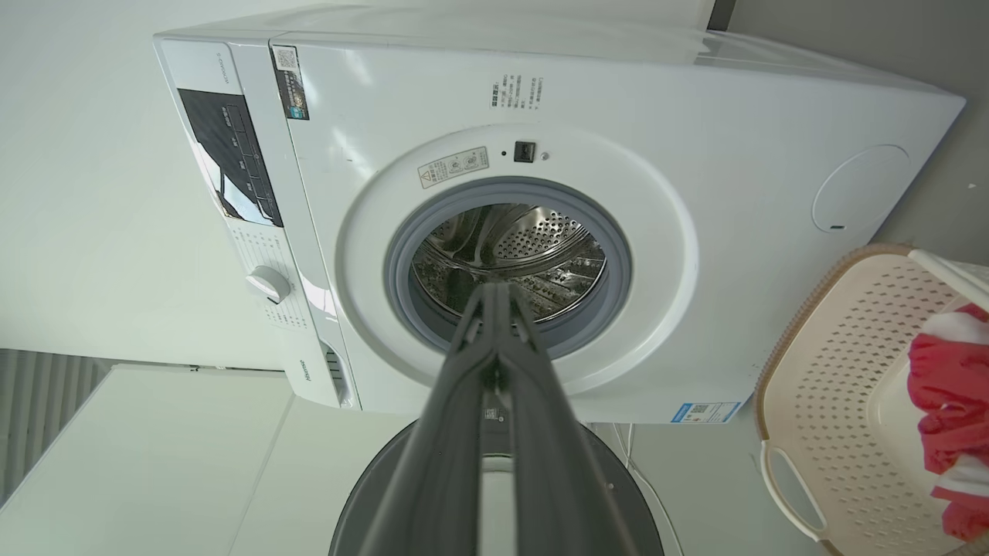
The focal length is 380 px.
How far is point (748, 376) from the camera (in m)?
0.647
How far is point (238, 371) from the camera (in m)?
1.454
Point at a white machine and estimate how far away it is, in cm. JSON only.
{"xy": [633, 167], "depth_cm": 42.5}
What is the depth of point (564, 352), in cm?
64.0
